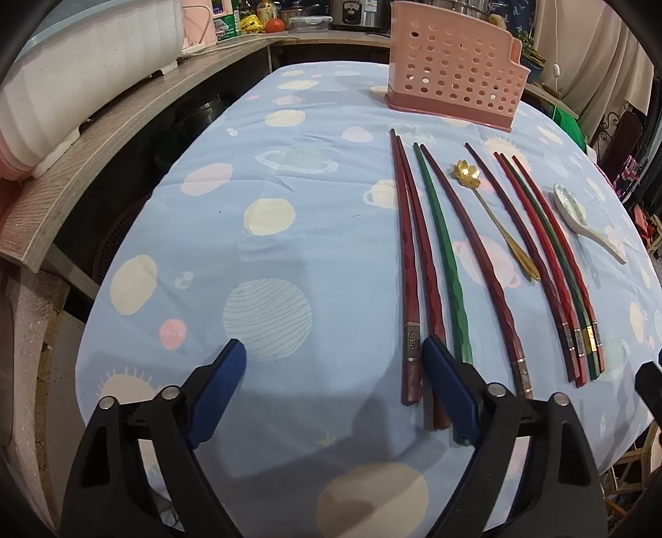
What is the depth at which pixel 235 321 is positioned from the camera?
0.410 ft

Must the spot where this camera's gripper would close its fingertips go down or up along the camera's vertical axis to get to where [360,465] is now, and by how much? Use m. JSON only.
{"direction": "down", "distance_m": 0.053}

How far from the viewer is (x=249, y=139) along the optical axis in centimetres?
22.0

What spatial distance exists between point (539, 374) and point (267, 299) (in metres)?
0.165

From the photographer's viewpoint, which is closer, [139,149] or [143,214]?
[143,214]

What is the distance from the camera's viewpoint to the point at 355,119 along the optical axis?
24.0cm

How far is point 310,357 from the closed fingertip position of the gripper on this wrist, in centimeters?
1.9

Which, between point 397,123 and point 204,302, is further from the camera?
point 397,123

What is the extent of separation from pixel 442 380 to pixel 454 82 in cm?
30.7

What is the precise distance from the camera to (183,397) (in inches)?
2.59

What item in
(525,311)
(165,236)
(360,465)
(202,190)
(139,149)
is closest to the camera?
(360,465)

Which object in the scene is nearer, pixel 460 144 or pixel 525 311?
pixel 525 311

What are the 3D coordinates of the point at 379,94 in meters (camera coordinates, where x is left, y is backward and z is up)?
(-0.066, -0.289, 0.241)

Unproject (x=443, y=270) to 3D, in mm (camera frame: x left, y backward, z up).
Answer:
(-66, -141, -1)

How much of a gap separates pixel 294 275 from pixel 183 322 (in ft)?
0.230

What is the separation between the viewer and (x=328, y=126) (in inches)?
9.05

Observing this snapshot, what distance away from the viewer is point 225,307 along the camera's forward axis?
12.9 centimetres

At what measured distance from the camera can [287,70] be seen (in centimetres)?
38.7

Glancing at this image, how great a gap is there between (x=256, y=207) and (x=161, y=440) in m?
0.151

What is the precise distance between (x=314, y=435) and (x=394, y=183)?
6.77 inches

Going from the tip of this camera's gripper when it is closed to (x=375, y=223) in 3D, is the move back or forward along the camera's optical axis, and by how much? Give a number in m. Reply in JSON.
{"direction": "forward", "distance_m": 0.029}

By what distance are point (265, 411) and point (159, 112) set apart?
0.972ft

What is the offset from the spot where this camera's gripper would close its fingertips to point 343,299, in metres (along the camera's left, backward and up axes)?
(-0.006, -0.001, 0.019)

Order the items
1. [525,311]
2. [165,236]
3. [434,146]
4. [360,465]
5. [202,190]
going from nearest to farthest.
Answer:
[360,465] < [525,311] < [165,236] < [202,190] < [434,146]

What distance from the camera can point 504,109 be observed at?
0.752 ft

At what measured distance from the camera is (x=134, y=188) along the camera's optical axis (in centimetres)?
46.5

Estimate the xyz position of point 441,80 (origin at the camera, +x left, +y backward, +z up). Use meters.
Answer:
(-0.127, -0.216, 0.219)
